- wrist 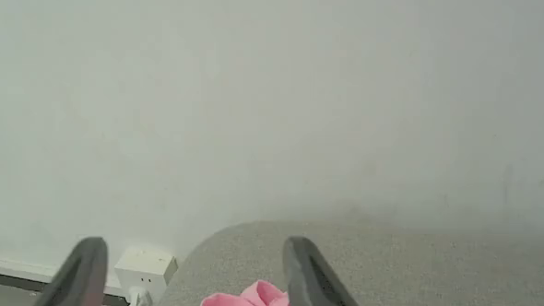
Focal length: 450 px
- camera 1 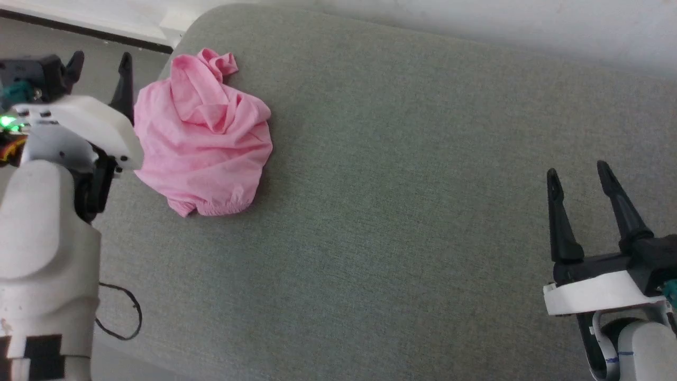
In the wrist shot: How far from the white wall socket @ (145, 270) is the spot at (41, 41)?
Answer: About 361 mm, straight-line.
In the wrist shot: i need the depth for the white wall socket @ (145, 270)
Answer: The white wall socket @ (145, 270) sits about 665 mm away.
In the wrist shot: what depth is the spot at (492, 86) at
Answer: It's about 405 mm away.
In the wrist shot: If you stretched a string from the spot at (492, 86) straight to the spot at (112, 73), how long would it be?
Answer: 365 mm or so.
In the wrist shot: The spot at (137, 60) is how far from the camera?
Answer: About 465 mm.
